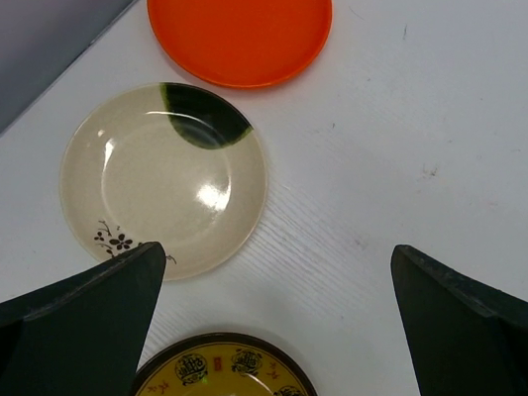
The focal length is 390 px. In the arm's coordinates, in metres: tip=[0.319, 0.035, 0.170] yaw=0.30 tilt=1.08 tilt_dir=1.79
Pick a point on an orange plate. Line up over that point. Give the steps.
Orange plate: at (239, 18)
Going straight down, the gripper lands at: (254, 267)
Error right in the image ≈ -0.019 m
Error up in the image ≈ 0.208 m
Image right, in the arm's axes = (cos(yaw), sin(yaw)) = (cos(0.30), sin(0.30)) = (0.955, 0.296)
Image up, in the arm's axes = (-sin(yaw), cos(yaw)) = (-0.296, 0.955)
Move = error right × image right + error up × image up = -0.019 × (0.955, 0.296) + 0.208 × (-0.296, 0.955) = (-0.080, 0.193) m
New position = tip + move = (0.319, 0.035) + (-0.080, 0.193) = (0.239, 0.228) m
Length of the move = √((-0.080)² + 0.193²) = 0.209 m
Lined up before the move (within 0.02 m)? 0.209 ≥ 0.02, so no
